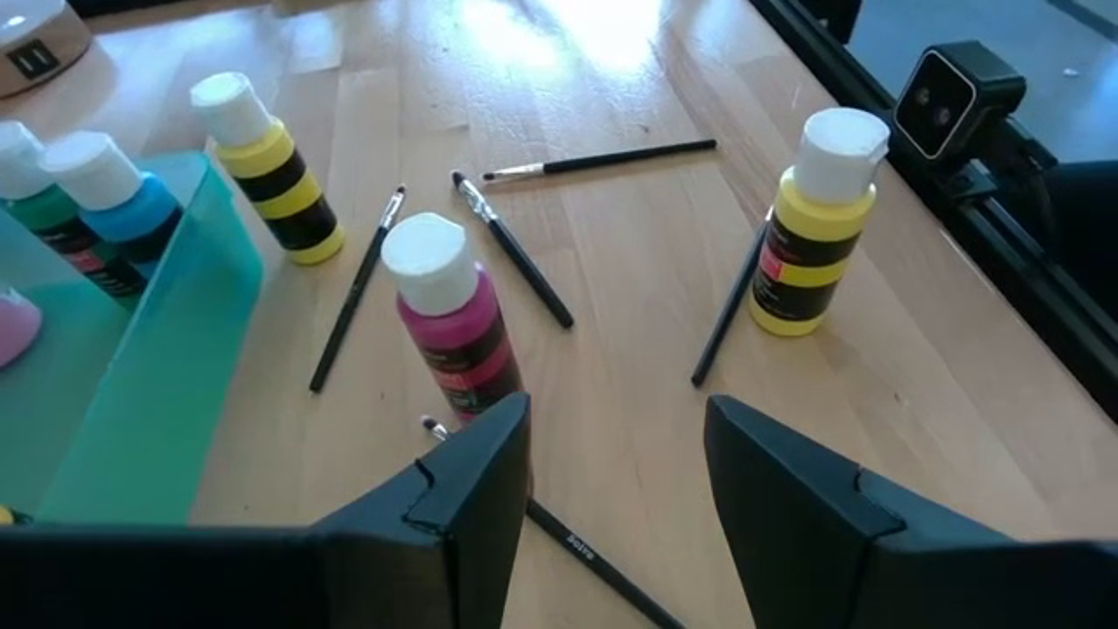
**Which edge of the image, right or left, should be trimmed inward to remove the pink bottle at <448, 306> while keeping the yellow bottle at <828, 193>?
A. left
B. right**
A

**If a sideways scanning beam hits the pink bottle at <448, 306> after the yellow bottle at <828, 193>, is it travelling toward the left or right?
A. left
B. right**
A

